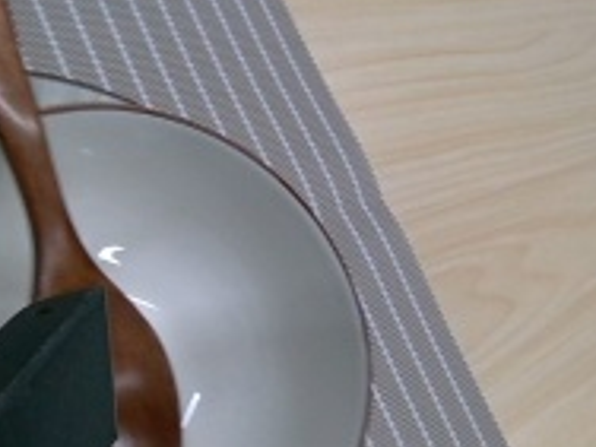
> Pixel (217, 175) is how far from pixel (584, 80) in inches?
Around 12.9 inches
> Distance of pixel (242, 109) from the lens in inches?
Around 11.4 inches
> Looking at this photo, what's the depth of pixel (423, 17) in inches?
Around 14.9 inches
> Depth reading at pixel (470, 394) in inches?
Around 11.2 inches
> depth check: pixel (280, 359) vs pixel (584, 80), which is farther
Pixel (584, 80)
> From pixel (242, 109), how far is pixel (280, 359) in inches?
Around 5.2 inches
